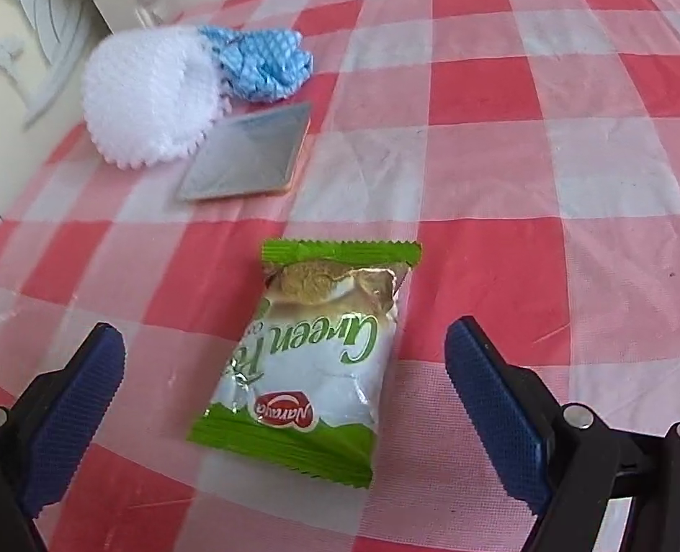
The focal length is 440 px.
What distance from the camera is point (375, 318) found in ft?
0.42

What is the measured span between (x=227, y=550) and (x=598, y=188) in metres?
0.18

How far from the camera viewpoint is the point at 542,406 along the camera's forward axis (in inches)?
3.20

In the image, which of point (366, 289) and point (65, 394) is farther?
point (366, 289)

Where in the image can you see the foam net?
[145,110]

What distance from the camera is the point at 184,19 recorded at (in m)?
0.40

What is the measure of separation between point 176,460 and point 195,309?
0.207 ft

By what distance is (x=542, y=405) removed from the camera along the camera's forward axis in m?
0.08

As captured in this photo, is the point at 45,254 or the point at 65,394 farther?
the point at 45,254

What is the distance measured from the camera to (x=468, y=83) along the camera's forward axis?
205 mm

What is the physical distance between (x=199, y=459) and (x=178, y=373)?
37 millimetres

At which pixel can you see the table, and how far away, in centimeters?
(650, 182), 14.3 centimeters

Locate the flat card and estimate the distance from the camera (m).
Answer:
[246,160], 0.203 m

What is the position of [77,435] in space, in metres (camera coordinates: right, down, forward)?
(-0.055, 0.038, 0.080)

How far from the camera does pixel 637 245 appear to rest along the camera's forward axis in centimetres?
13.3

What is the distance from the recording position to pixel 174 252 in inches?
7.72

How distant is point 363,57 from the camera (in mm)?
244

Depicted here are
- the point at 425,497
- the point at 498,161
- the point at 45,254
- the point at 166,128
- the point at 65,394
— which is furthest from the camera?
the point at 45,254

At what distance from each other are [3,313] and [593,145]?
1.063 feet

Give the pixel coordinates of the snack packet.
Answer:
(318, 362)

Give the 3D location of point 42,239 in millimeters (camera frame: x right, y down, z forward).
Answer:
(-191, -18, 238)
